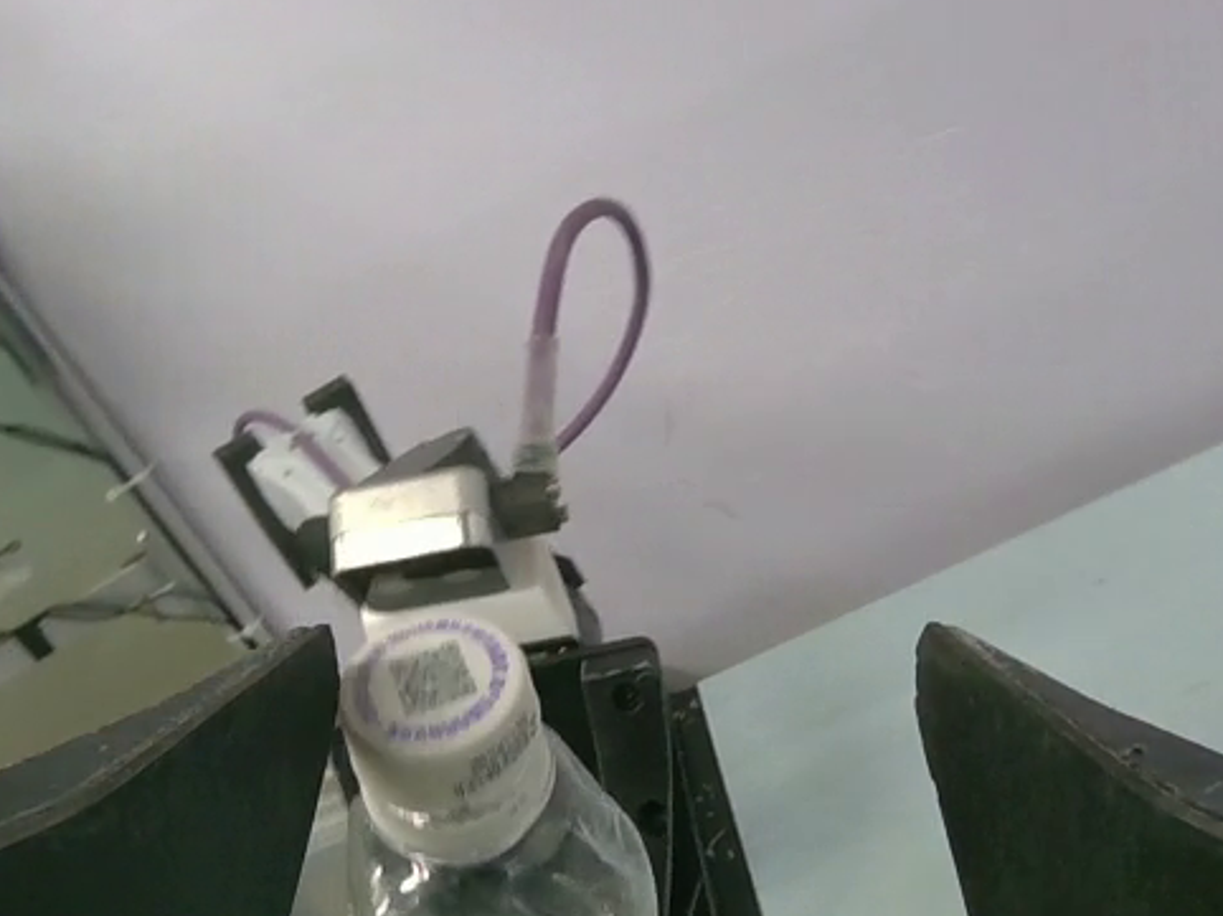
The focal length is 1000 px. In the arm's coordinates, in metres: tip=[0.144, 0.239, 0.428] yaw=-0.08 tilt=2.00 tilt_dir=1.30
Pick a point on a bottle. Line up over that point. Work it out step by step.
Bottle: at (501, 871)
Going straight down, the gripper lands: below the picture
Gap right in the picture ≈ -0.035 m
Gap up in the picture ≈ -0.003 m
Picture right, in the arm's axes = (cos(yaw), sin(yaw)) = (cos(-0.08), sin(-0.08)) = (0.997, -0.080)
Picture up, in the arm's axes = (-sin(yaw), cos(yaw)) = (0.080, 0.997)
Move = gap right · picture right + gap up · picture up = -0.035 · (0.997, -0.080) + (-0.003) · (0.080, 0.997) = (-0.035, 0.000) m
Target = tip + move = (0.144, 0.239) + (-0.035, 0.000) = (0.109, 0.239) m
Length of the move = √((-0.035)² + 0.000²) = 0.035 m
Lined up already (within 0.02 m)? 0.035 ≥ 0.02, so no
